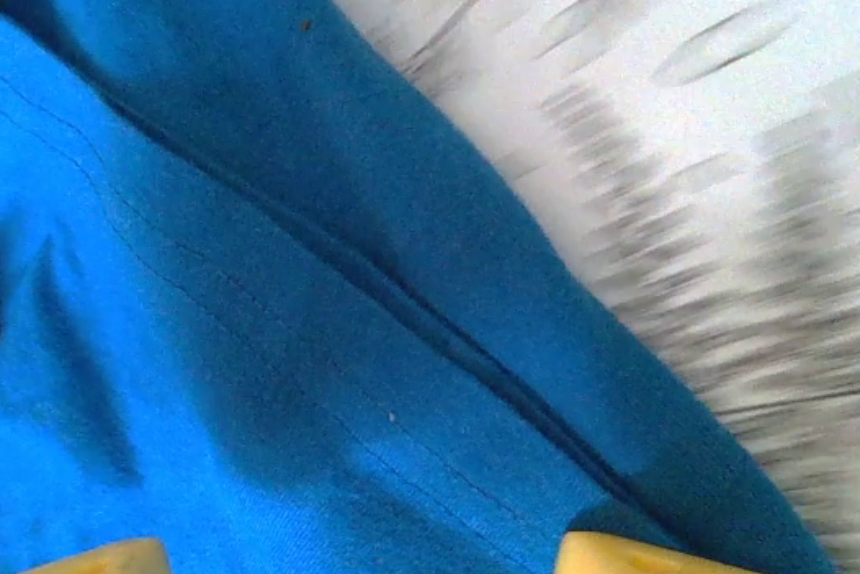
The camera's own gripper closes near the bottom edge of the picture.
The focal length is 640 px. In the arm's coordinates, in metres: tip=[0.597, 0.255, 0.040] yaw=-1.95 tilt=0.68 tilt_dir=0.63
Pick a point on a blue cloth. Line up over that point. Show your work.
Blue cloth: pixel (183, 282)
Spot straight below the gripper: (408, 536)
Error right in the image ≈ -0.041 m
Error up in the image ≈ 0.042 m
Image right, in the arm's axes = (cos(yaw), sin(yaw)) = (cos(-1.95), sin(-1.95)) = (-0.370, -0.929)
Image up, in the arm's axes = (-sin(yaw), cos(yaw)) = (0.929, -0.370)
Move = error right * image right + error up * image up = -0.041 * (-0.370, -0.929) + 0.042 * (0.929, -0.370) = (0.054, 0.023) m
Goal = tip + move = (0.597, 0.255) + (0.054, 0.023) = (0.651, 0.278) m
Length of the move = sqrt(0.054^2 + 0.023^2) = 0.059 m
Lined up before the move (within 0.02 m)? 0.059 >= 0.02, so no
